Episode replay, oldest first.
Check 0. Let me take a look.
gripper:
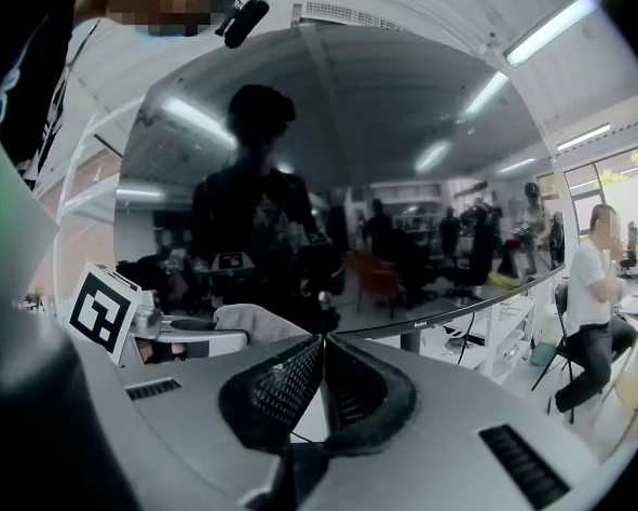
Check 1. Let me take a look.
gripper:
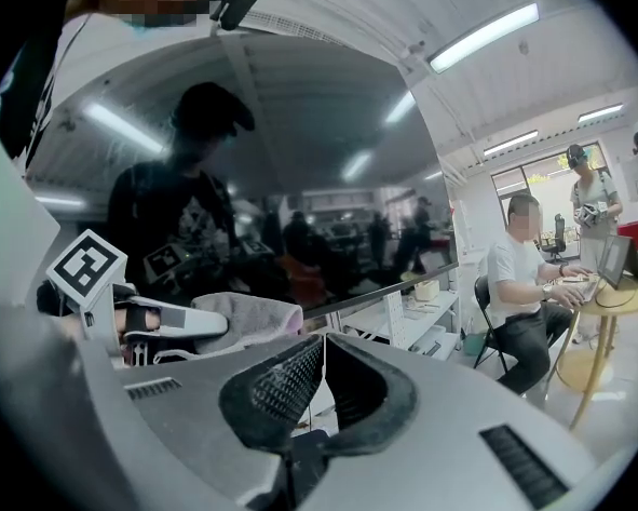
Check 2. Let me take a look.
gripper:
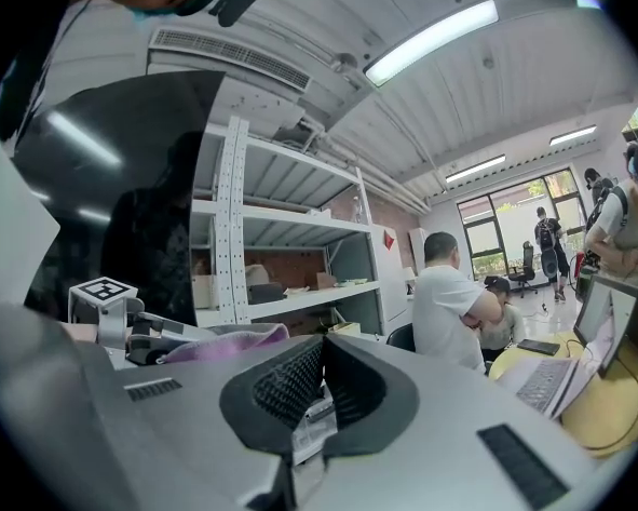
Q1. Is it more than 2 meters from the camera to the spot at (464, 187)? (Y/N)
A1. Y

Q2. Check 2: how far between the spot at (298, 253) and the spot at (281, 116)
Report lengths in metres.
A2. 1.393 meters

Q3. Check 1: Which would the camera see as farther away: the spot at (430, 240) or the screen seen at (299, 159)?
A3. the spot at (430, 240)

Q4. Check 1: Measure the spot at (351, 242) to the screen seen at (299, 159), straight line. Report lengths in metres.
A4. 0.163 meters

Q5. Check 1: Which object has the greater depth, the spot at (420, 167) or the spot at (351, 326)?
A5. the spot at (351, 326)

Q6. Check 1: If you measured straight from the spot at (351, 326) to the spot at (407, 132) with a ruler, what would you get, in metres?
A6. 1.182 meters

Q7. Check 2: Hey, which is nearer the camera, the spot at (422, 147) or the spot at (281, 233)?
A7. the spot at (281, 233)

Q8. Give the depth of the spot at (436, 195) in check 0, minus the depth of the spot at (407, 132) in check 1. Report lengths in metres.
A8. -0.115 meters

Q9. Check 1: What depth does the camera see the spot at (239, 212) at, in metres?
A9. 0.219 meters

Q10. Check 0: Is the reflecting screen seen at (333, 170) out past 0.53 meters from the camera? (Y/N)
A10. N

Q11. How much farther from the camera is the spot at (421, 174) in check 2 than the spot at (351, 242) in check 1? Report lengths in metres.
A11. 2.480 meters

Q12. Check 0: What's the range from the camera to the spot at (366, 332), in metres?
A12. 0.223 meters

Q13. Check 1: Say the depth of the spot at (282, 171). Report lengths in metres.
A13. 0.237 meters

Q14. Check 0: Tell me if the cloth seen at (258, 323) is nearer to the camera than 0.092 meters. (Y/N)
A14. N

